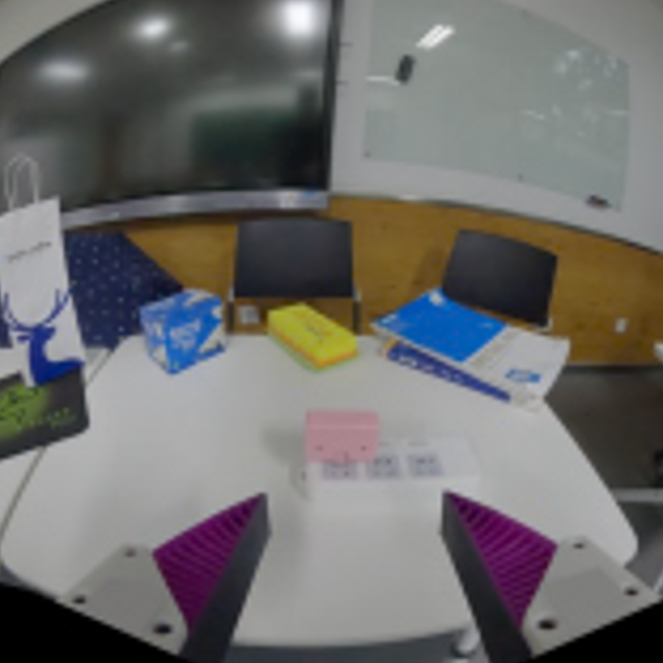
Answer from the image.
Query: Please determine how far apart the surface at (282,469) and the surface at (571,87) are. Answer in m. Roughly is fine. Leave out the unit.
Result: 2.04
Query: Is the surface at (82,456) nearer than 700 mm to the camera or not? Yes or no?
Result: Yes
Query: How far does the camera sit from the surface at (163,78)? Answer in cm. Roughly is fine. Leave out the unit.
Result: 110
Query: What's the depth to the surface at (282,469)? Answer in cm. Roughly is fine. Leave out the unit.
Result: 38
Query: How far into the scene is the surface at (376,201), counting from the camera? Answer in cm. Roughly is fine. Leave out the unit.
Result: 153
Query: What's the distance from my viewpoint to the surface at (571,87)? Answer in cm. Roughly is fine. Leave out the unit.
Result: 123
